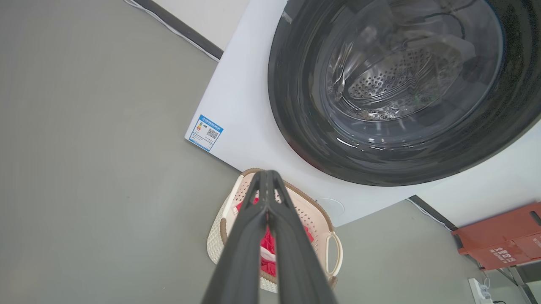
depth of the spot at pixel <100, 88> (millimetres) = 601
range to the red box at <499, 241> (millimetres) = 1287
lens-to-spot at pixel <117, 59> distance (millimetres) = 691
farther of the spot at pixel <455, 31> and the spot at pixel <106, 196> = spot at pixel <106, 196>
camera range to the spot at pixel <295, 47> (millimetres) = 401
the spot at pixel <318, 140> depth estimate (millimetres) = 522
